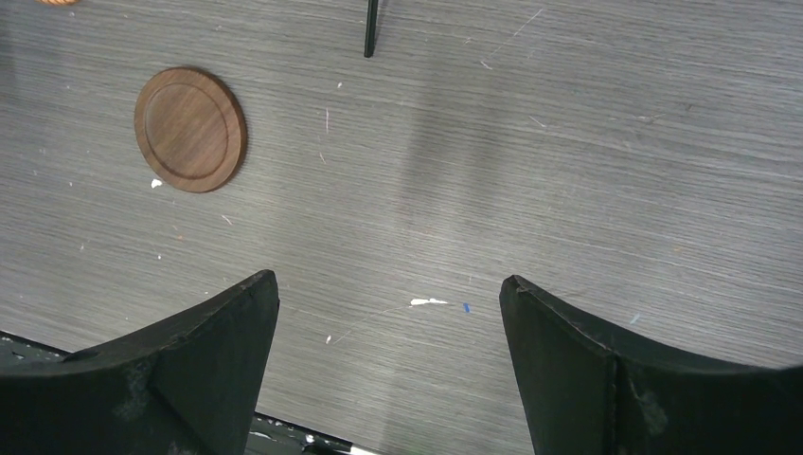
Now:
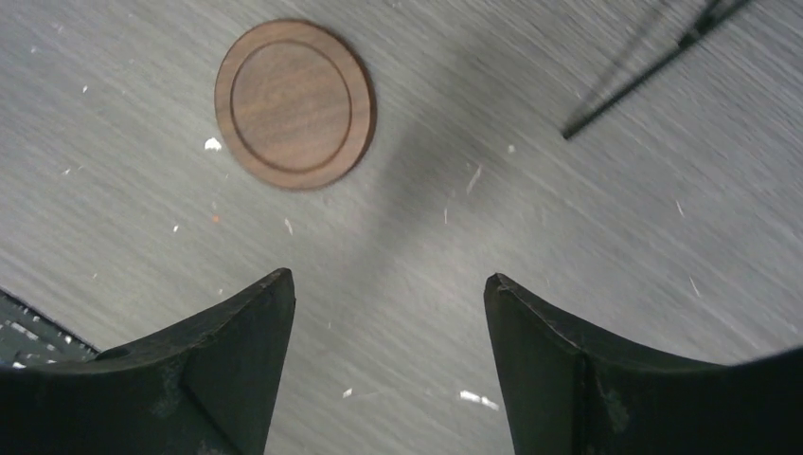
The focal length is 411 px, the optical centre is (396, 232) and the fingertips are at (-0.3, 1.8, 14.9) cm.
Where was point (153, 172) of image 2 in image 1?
[129, 221]
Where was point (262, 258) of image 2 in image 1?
[221, 252]
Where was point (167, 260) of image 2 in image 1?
[164, 284]
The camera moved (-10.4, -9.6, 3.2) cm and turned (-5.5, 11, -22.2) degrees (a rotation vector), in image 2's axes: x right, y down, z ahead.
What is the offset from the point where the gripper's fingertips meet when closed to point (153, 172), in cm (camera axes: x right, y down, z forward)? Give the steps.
Match in image 1: (129, 221)
Lens distortion: small
With the camera's turn undone = (129, 221) rotated by (5.5, -11, 22.2) degrees = (32, 41)
Shift in y = 41 - 172 = -131 px
Pixels from centre = 41 - 232 = -191 px
Depth = (focal length * move down - pixels from centre * move ahead) / shift = (411 * (-9.6) - (-191) * 3.2) / (-131) = (-3945.6 - (-611.2)) / (-131) = -3334.4 / (-131) = 25.5 cm
Right of the camera = (x - centre x) * depth / focal length = (153 - 396) * 25.5 / 411 = -15.1 cm
Down from the camera = (y - centre y) * depth / focal length = (172 - 232) * 25.5 / 411 = -3.7 cm
Offset = (right, down, depth) - fingertips = (-15.1, -3.7, 25.5) - (-0.3, 1.8, 14.9) = (-14.8, -5.5, 10.6) cm
Would the fingertips close on that exact spot? no
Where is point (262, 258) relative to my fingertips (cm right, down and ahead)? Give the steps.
Match in image 1: (221, 252)
Lens distortion: small
With the camera's turn undone = (221, 252) rotated by (5.5, -11, 22.2) degrees = (132, 121)
Shift in y = 121 - 258 = -137 px
Pixels from centre = 121 - 232 = -111 px
Depth = (focal length * move down - pixels from centre * move ahead) / shift = (411 * (-9.6) - (-111) * 3.2) / (-137) = (-3945.6 - (-355.2)) / (-137) = -3590.4 / (-137) = 26.2 cm
Right of the camera = (x - centre x) * depth / focal length = (262 - 396) * 26.2 / 411 = -8.5 cm
Down from the camera = (y - centre y) * depth / focal length = (258 - 232) * 26.2 / 411 = 1.7 cm
Offset = (right, down, depth) - fingertips = (-8.5, 1.7, 26.2) - (-0.3, 1.8, 14.9) = (-8.2, -0.1, 11.3) cm
Would the fingertips close on that exact spot? no
